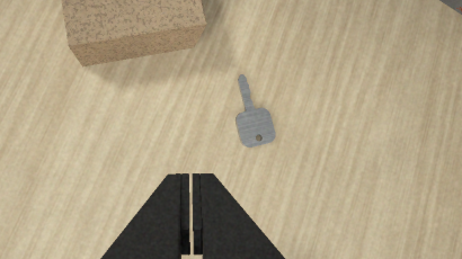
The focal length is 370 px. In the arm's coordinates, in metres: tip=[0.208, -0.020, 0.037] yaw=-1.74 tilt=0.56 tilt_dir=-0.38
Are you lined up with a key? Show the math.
Key: at (252, 119)
Going straight down, the gripper lands at: (164, 167)
Gap right in the image ≈ 0.051 m
Gap up in the image ≈ 0.026 m
Image right, in the arm's axes = (cos(yaw), sin(yaw)) = (cos(-1.74), sin(-1.74)) = (-0.168, -0.986)
Image up, in the arm's axes = (-sin(yaw), cos(yaw)) = (0.986, -0.168)
Move = gap right · image right + gap up · image up = 0.051 · (-0.168, -0.986) + 0.026 · (0.986, -0.168) = (0.017, -0.055) m
Target = tip + move = (0.208, -0.020) + (0.017, -0.055) = (0.225, -0.075) m
Length of the move = √(0.017² + (-0.055)²) = 0.058 m
Lined up (within 0.02 m)? 0.058 ≥ 0.02, so no
